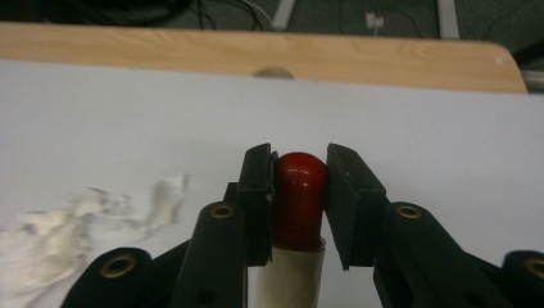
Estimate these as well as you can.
**Question:** 0.9m: is the surface at (x=123, y=36) farther than that from the camera? True or false?
**Answer:** false

**Question:** Check which of the surface at (x=489, y=241) and the surface at (x=268, y=59) is farther from the camera.
**Answer:** surface at (x=268, y=59)

**Question:** How far away does the surface at (x=131, y=168) sit from the point where this was shot, in m? Number only.
**Answer:** 0.235

**Question:** Could you estimate how far the surface at (x=164, y=275) is from the camera, in m? Number only.
**Answer:** 0.065

**Question:** Give the depth of the surface at (x=36, y=256) relative to the camera. Report lengths in m. Number only.
**Answer:** 0.193

**Question:** 0.4m — is the surface at (x=440, y=186) closer than that to the camera? True or false?
**Answer:** true

